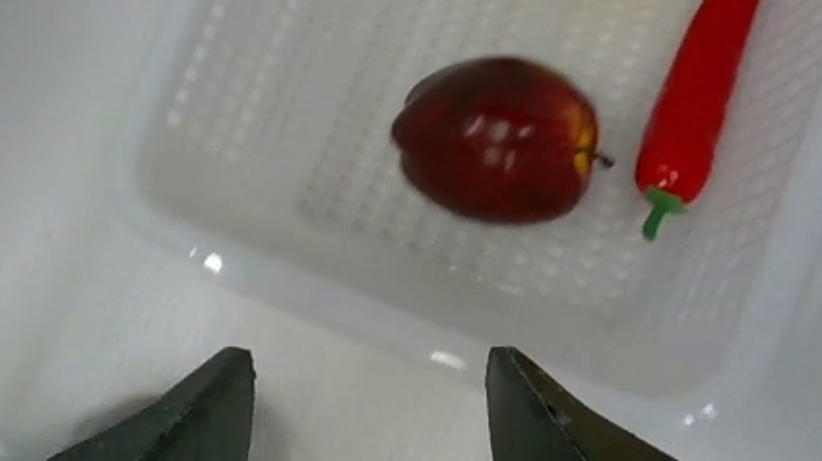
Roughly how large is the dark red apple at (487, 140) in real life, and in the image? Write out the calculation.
Actual size ≈ 8.8 cm
Edges: (392, 140), (596, 140)
Size in pixels = 596 − 392 = 204 px
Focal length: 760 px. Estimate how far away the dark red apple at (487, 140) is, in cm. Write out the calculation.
Distance from the camera = focal length × actual size ÷ size in pixels = 760 × 8.8 ÷ 204 = 32.8 cm
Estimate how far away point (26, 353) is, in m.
0.420
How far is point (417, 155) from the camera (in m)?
0.332
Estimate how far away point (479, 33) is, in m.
0.397
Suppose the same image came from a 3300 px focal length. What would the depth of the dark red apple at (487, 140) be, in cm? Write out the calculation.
Distance from the camera = focal length × actual size ÷ size in pixels = 3300 × 8.8 ÷ 204 = 142.4 cm
